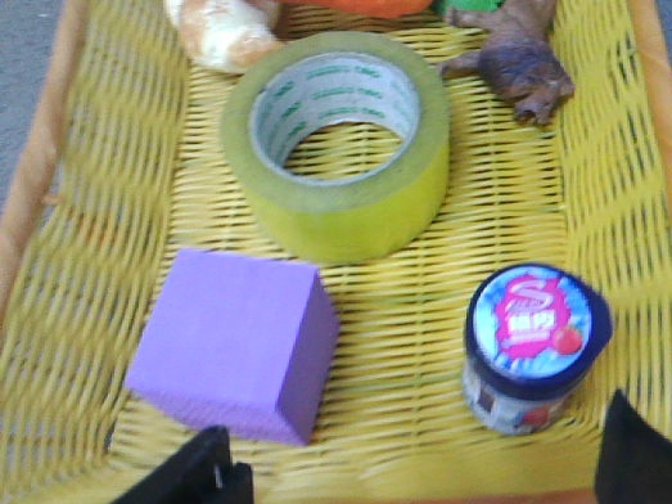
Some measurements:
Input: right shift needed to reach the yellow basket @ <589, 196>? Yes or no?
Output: Yes.
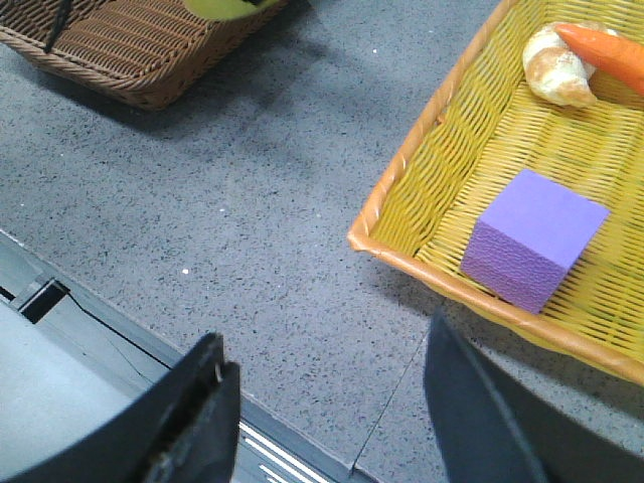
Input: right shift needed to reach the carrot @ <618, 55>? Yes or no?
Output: Yes.
